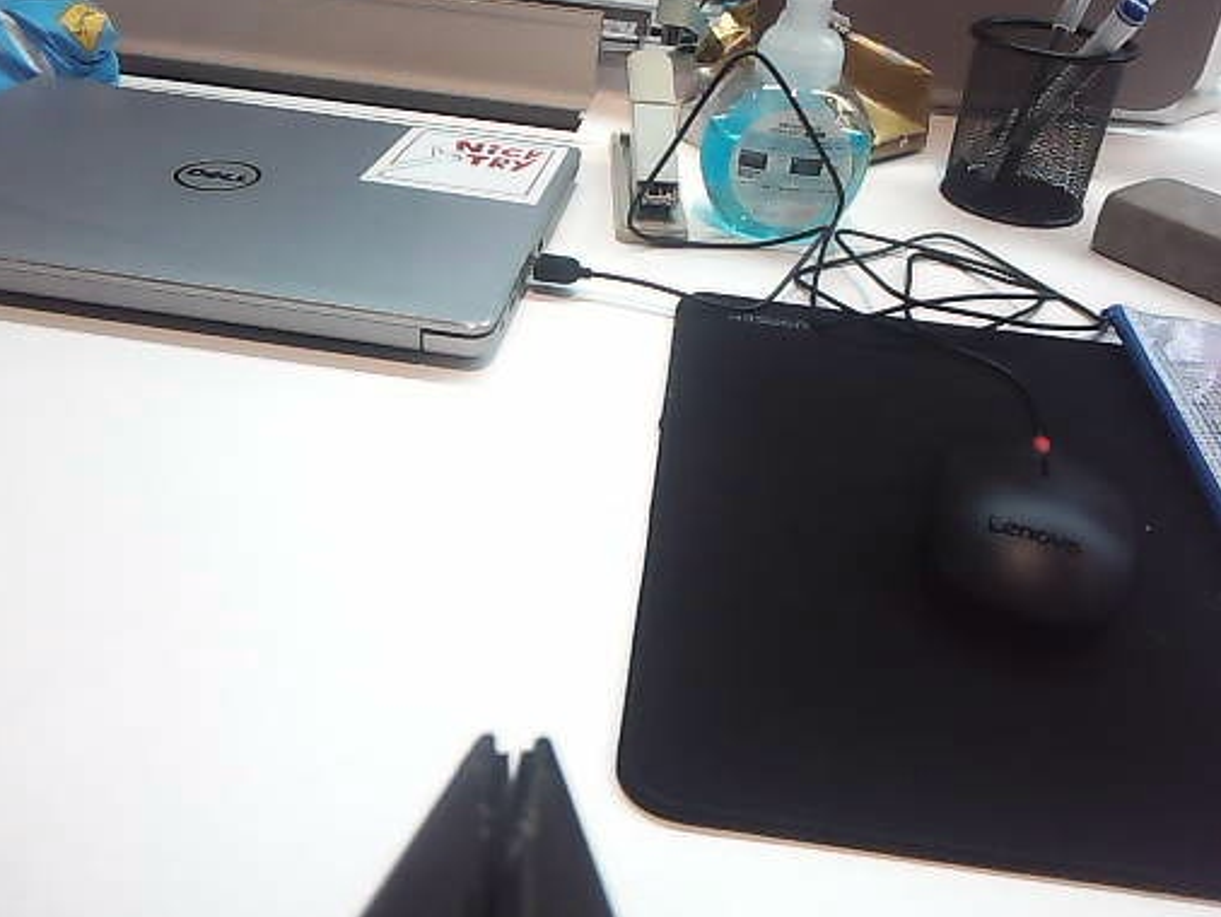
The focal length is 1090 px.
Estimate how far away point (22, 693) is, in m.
0.284
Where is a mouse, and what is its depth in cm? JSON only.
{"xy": [1033, 541], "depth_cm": 32.9}
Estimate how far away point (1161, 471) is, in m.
0.418
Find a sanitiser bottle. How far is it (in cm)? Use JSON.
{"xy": [787, 119], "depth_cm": 55.5}
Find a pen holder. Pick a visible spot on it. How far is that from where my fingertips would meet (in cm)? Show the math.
Where the fingertips would meet: at (516, 783), depth: about 9.6 cm
Pen holder: at (1036, 119), depth: about 62.7 cm
Ahead = object depth - fingertip depth = 62.7 - 9.6 = 53.1 cm
Right of the fingertips: about 24.6 cm
Down from the fingertips: about -17.2 cm
Distance = sqrt(ahead^2 + right^2 + down^2) = sqrt(53.1^2 + 24.6^2 + (-17.2)^2) = 61.0 cm
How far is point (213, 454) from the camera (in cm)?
37.9
